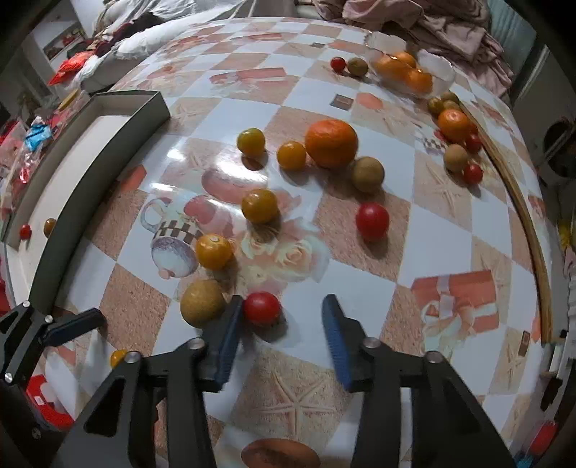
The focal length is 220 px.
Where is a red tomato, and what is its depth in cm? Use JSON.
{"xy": [373, 218], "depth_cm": 12.2}
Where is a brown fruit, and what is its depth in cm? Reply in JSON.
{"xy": [367, 169], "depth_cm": 13.1}
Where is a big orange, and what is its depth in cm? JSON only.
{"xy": [331, 140], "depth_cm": 12.9}
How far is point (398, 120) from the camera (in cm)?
17.2
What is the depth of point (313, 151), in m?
0.14
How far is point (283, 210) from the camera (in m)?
0.15
